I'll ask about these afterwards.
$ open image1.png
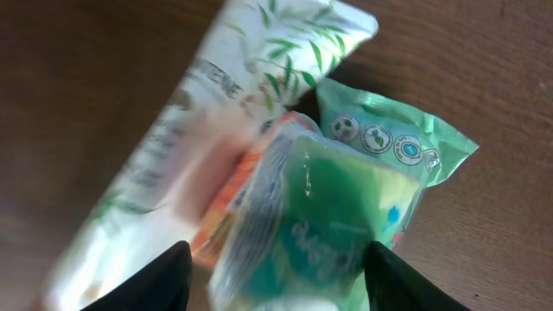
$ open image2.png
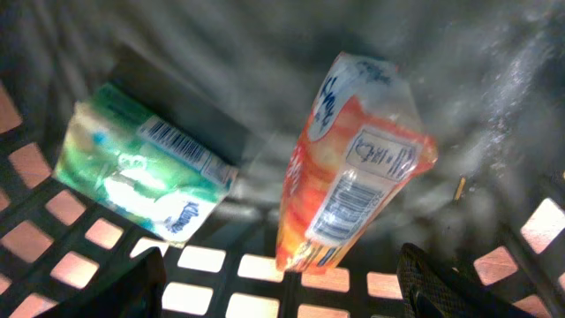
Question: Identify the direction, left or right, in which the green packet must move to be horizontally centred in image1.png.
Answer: left

